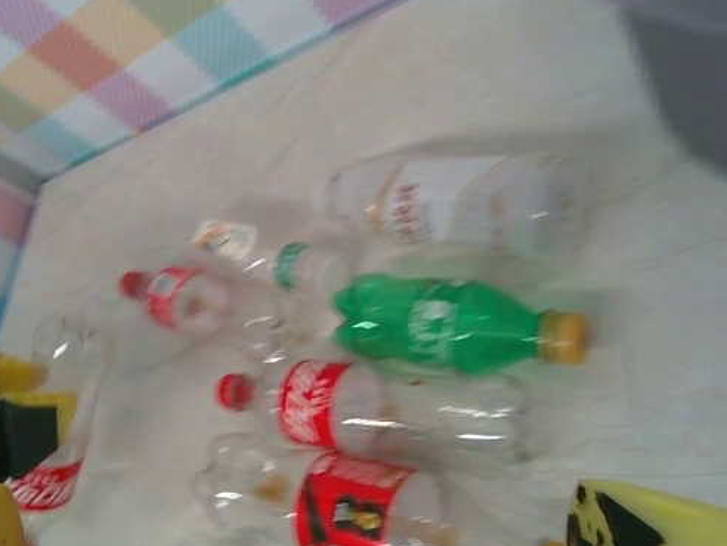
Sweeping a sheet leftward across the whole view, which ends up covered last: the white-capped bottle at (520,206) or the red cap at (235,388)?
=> the red cap
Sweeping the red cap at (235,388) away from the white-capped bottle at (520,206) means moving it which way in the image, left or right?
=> left
